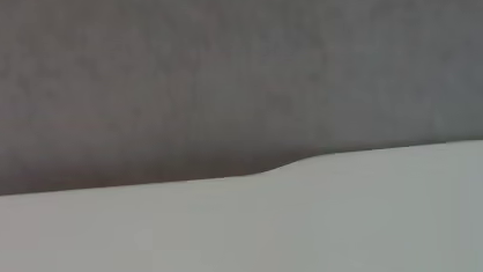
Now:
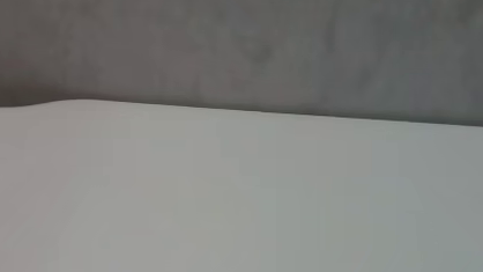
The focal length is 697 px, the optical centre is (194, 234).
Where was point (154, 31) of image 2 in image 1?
[382, 84]
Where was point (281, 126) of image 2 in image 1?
out of view
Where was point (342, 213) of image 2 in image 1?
out of view
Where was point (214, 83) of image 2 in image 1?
[447, 120]
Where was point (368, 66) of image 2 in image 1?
out of view
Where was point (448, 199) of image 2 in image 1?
out of view
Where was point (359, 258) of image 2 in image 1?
out of view
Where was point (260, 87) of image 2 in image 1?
out of view
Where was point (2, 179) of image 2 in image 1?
[265, 238]
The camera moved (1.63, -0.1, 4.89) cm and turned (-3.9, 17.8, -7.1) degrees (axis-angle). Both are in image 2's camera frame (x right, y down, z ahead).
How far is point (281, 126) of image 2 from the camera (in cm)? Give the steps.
In image 1: out of view, so can't triangulate
Estimated depth ≈ 47.2 cm
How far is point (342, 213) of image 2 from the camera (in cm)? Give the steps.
In image 1: out of view, so can't triangulate
Estimated depth ≈ 40.4 cm
